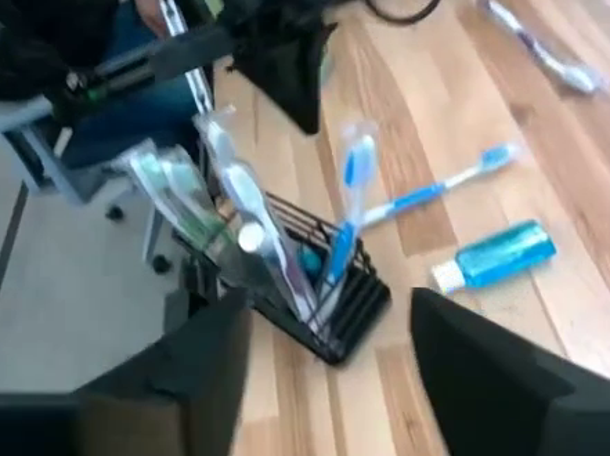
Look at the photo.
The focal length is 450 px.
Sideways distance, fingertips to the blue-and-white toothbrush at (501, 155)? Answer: 17.8 centimetres to the right
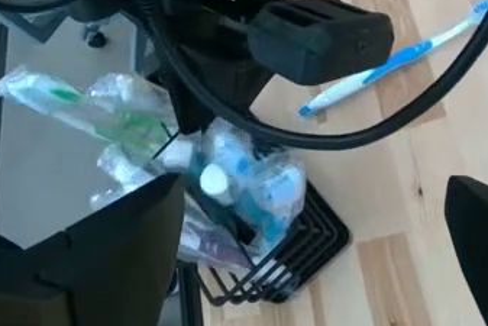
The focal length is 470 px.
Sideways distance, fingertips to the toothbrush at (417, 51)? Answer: 10.3 centimetres to the right
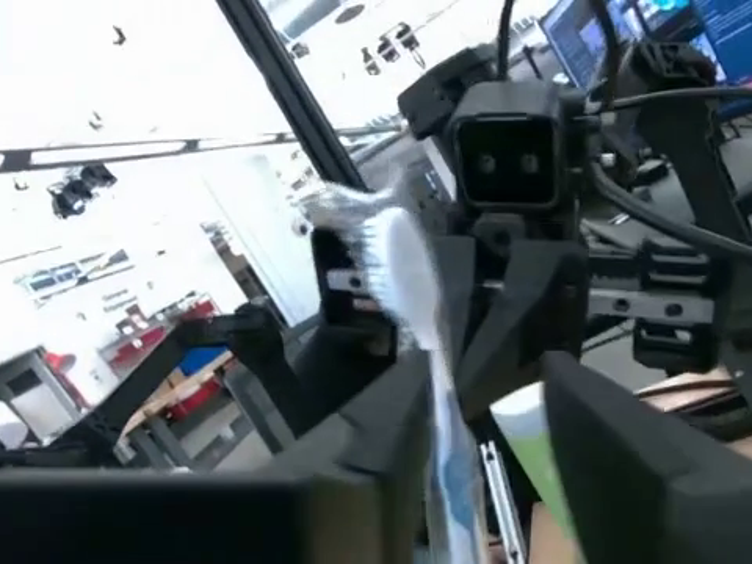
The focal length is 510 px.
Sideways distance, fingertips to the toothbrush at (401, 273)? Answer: 2.0 centimetres to the left
